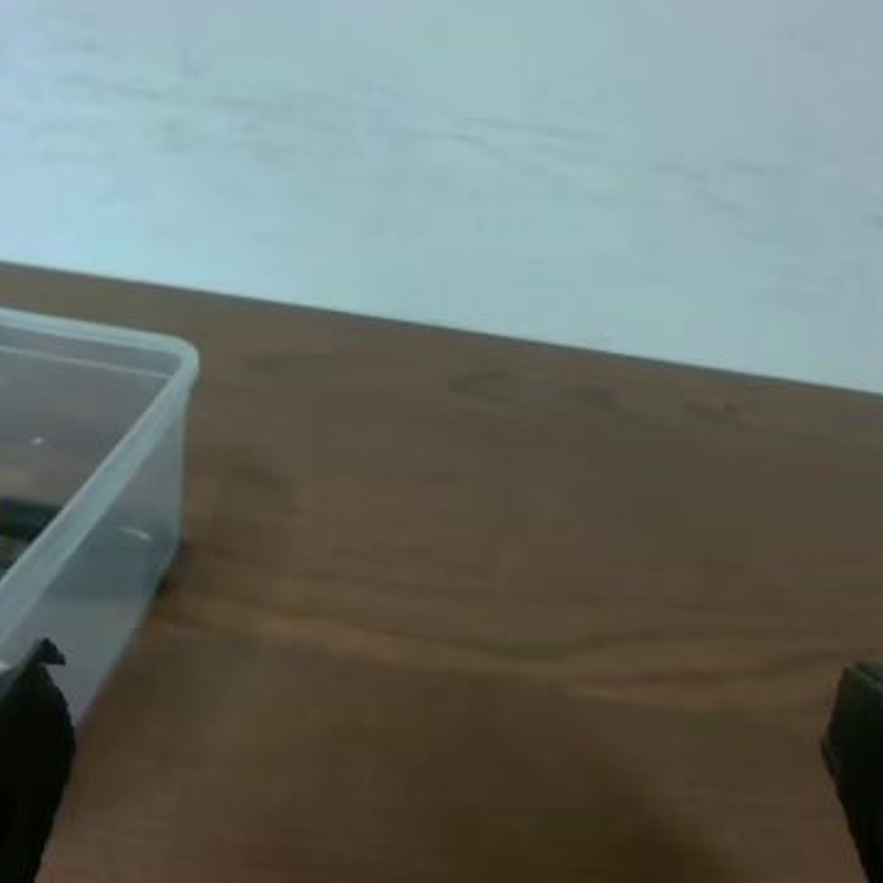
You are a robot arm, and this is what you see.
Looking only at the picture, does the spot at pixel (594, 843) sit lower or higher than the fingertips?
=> lower
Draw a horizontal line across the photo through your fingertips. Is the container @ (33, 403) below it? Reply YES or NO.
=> NO
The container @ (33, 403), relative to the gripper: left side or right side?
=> left
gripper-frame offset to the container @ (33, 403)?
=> left by 176 millimetres / down by 56 millimetres / forward by 241 millimetres
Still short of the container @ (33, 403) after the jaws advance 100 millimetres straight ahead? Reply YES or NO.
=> YES
